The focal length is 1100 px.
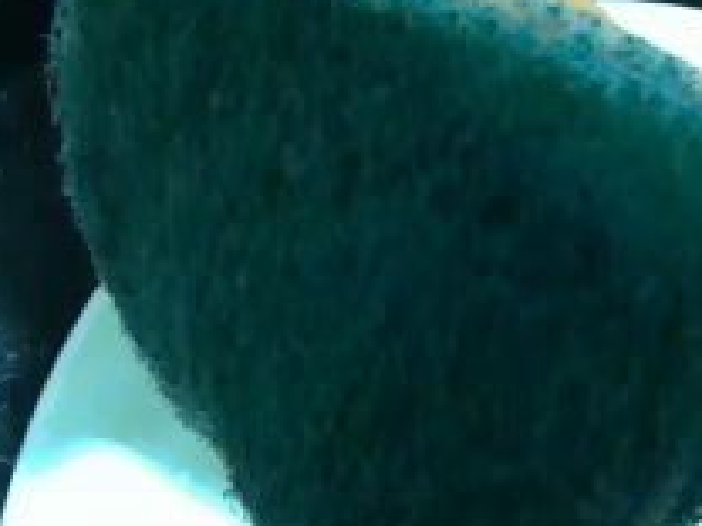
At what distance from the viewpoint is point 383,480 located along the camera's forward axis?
6.7 centimetres

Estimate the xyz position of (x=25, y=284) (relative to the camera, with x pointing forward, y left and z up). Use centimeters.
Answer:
(17.2, 5.0, -0.3)

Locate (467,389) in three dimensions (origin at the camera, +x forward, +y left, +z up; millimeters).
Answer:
(65, -7, -7)

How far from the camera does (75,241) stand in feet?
0.57

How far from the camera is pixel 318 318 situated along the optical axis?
0.07 m

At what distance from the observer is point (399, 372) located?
6.6cm

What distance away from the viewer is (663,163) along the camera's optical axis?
61mm

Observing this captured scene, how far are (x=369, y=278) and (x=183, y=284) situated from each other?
0.01m

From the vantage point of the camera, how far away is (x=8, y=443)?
0.17m

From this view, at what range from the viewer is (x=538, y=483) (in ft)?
0.21

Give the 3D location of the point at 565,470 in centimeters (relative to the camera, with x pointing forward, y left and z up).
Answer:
(6.5, -1.3, -1.2)

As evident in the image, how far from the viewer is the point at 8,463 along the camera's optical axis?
172mm

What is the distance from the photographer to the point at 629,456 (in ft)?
0.21
